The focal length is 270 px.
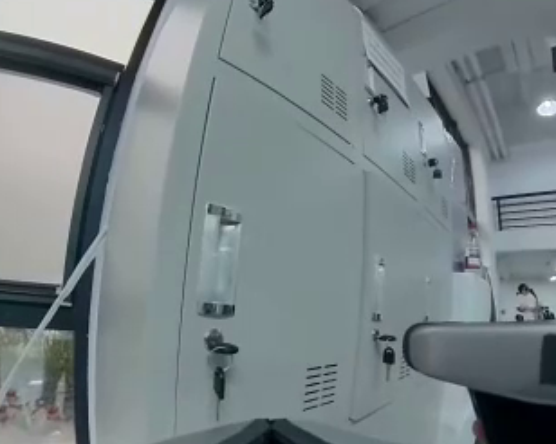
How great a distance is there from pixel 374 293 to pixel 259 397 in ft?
0.890

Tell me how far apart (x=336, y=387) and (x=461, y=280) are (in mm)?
744

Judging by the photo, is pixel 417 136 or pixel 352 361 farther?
pixel 417 136

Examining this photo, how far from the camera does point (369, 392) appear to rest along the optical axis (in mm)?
393

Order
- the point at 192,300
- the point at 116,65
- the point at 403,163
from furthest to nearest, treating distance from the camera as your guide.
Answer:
1. the point at 116,65
2. the point at 403,163
3. the point at 192,300

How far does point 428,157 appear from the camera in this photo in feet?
2.494

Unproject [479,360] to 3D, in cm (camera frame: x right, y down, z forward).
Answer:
(8.2, 5.0, 8.6)

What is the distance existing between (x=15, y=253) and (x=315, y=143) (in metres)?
0.982

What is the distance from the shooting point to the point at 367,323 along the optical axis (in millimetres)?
412

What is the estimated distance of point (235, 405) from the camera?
9.14 inches

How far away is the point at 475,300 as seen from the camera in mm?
842

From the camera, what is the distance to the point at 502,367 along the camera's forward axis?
0.257 ft

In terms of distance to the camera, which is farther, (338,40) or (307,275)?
(338,40)

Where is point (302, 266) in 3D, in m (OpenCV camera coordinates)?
(0.030, 0.053, 0.330)

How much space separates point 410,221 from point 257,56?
453 mm

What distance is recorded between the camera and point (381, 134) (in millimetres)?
553

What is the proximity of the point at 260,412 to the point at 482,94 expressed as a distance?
6075 mm

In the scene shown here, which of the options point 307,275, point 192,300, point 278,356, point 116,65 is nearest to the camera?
point 192,300

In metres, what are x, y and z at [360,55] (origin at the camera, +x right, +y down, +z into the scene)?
(0.176, -0.367, 0.566)

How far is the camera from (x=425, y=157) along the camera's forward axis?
73.7 cm

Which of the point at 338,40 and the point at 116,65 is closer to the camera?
the point at 338,40

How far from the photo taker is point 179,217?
23.8cm

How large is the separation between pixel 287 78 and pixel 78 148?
874 mm
